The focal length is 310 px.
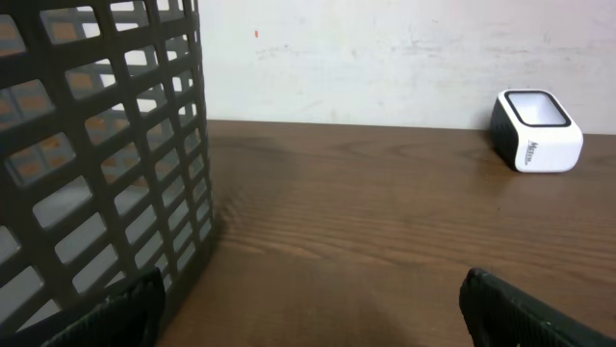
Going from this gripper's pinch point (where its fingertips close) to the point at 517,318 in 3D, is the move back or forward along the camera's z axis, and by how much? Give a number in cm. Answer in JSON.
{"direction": "back", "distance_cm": 2.6}

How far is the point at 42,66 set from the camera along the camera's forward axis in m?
0.121

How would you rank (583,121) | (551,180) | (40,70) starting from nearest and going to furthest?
(40,70), (551,180), (583,121)

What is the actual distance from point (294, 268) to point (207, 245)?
9.1cm

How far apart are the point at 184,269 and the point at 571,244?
1.282 feet

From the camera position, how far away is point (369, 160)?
1.606 ft

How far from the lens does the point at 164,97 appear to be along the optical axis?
0.664 ft

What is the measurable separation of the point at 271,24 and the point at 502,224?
18.35 inches

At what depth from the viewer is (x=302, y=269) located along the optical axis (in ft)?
1.028

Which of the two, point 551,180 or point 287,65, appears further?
point 287,65

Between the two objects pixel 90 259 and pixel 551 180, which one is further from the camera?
pixel 551 180

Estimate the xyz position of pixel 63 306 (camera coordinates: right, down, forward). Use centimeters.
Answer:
(-11.8, 6.3, 14.7)

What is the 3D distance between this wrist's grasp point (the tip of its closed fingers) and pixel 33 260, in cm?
12.0

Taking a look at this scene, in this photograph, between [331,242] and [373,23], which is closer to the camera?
[331,242]

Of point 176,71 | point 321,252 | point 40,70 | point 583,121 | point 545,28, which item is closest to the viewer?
point 40,70

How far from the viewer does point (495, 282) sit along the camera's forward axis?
3.15 inches

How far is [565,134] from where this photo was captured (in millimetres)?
417

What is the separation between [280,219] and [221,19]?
1.273 feet

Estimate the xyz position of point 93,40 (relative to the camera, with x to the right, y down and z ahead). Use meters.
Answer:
(-0.099, -0.061, 0.142)

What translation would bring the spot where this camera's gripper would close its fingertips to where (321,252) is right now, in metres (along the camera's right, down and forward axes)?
(0.014, 0.049, 0.237)

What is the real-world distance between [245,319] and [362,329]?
0.100m

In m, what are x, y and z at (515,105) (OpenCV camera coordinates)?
(0.304, -0.101, 0.458)

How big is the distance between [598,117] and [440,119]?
26.1 cm

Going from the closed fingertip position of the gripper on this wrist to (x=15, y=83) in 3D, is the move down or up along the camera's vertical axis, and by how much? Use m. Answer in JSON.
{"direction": "up", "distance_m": 0.067}

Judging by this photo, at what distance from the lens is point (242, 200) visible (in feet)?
1.355

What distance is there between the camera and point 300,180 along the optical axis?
1.469 ft

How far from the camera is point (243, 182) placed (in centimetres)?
44.9
